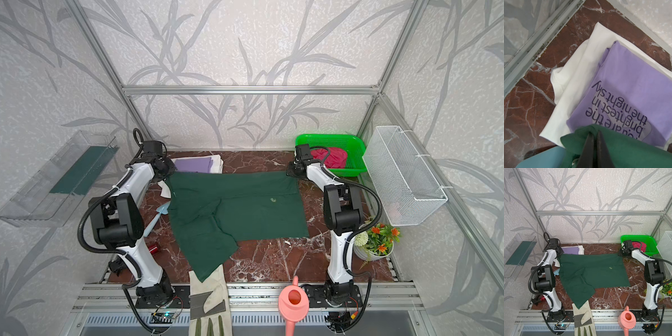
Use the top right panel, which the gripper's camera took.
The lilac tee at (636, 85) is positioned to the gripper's right.
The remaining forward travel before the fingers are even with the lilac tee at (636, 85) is 0.110m.
